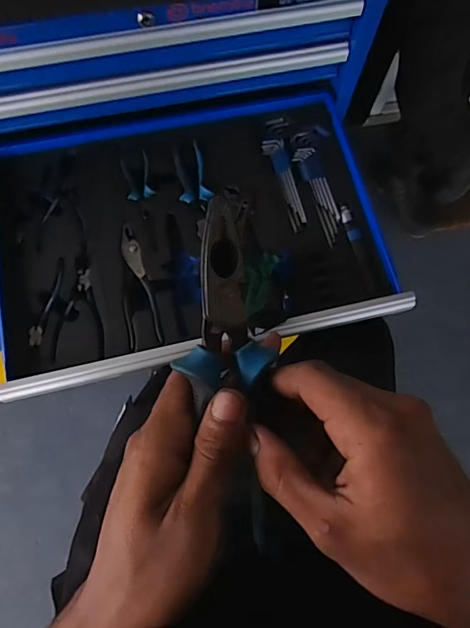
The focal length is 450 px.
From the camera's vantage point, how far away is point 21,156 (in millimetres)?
741

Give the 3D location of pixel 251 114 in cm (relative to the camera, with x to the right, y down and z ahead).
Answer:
(2.9, -35.5, 80.6)

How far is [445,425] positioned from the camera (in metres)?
1.827

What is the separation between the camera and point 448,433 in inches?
71.34

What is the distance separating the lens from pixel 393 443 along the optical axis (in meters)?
0.197

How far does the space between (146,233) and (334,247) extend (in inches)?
11.97

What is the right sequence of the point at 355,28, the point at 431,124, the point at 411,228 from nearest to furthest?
the point at 355,28
the point at 431,124
the point at 411,228

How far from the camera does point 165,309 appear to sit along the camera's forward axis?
68.3 centimetres

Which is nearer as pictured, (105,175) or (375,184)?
(105,175)

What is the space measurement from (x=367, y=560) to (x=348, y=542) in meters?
0.011

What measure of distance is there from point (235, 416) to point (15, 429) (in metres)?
1.243

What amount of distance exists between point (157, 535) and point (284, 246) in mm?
567

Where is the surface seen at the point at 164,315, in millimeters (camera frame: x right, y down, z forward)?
(-105, 2, 679)

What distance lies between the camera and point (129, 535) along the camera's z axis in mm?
221

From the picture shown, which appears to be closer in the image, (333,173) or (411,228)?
(333,173)

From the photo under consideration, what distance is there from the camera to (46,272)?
697 millimetres

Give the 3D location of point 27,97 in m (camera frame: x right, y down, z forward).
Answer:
(-0.320, -0.333, 0.695)

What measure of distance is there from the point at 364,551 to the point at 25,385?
1.780 feet

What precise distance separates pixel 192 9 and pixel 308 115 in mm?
284

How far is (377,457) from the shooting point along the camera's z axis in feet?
0.646

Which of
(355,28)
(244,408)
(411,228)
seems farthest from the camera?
(411,228)

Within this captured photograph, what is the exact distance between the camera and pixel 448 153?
1.367m
